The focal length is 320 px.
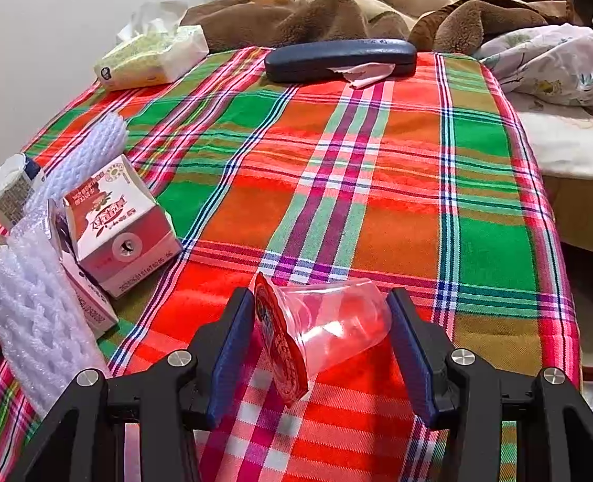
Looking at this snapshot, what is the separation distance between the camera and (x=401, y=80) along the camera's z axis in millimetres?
257

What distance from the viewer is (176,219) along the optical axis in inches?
7.28

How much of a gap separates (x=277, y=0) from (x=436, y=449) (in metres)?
0.798

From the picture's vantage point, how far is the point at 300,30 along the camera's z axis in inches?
16.54

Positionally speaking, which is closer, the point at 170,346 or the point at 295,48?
the point at 170,346

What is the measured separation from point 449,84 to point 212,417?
0.997 feet

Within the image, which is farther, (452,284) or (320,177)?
(320,177)

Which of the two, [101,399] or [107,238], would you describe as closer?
[101,399]

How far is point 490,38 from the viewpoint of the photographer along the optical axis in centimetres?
36.6

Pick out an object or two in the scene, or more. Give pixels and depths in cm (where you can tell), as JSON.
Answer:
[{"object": "carton", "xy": [120, 226], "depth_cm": 13.6}, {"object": "dark glasses case", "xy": [340, 61]}, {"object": "clear plastic cup", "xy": [324, 331]}]

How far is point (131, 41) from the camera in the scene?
0.319m

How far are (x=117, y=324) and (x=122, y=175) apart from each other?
8.4cm

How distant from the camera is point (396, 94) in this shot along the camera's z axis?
9.54 inches

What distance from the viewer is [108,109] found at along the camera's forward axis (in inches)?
12.67

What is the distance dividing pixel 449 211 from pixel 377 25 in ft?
1.375

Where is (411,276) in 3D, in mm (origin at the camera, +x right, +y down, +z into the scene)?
(53, 17, 141)

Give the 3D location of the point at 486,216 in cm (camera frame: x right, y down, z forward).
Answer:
(10.4, -1.2, 15.5)

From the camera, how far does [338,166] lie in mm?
194
